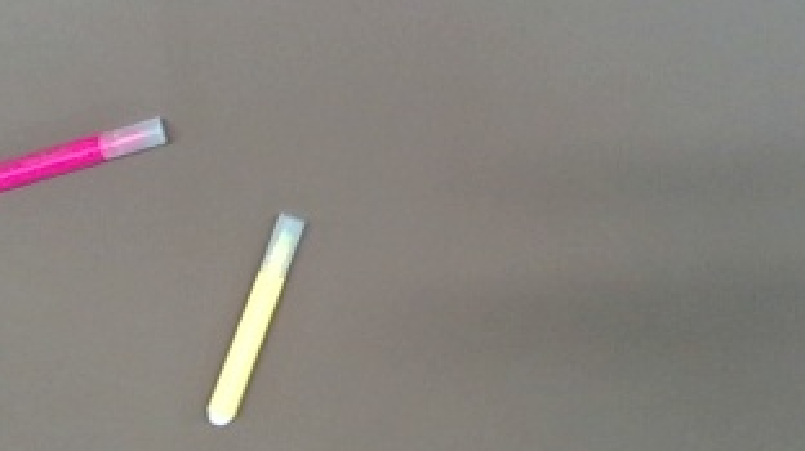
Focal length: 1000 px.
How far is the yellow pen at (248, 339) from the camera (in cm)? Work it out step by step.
Physical size ≈ 13.3 cm
Endpoints: (217, 422), (294, 217)
Size in pixels = sqrt((294 - 217)^2 + (422 - 217)^2) = 219 px
Depth = focal length * physical size / size in pixels = 1000 * 13.3 / 219 = 60.7 cm
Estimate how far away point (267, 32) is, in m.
0.56
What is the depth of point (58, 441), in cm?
60.5
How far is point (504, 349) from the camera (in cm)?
59.1
